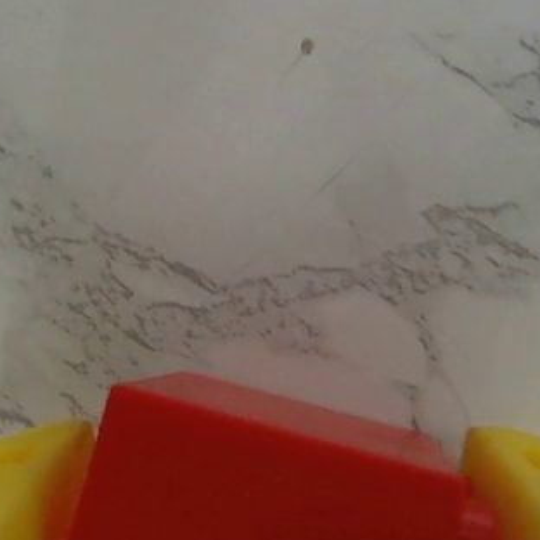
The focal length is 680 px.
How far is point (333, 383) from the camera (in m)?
0.101
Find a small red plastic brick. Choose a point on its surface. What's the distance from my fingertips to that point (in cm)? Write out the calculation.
Where the fingertips would meet: pixel (281, 460), depth: about 9.3 cm
Small red plastic brick: pixel (232, 495), depth: about 7.1 cm
Ahead = object depth - fingertip depth = 7.1 - 9.3 = -2.2 cm
Right of the fingertips: about -0.5 cm
Down from the fingertips: about -0.5 cm
Distance = sqrt(ahead^2 + right^2 + down^2) = sqrt((-2.2)^2 + (-0.5)^2 + (-0.5)^2) = 2.3 cm
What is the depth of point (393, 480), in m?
0.071
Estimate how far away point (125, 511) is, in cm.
7.2
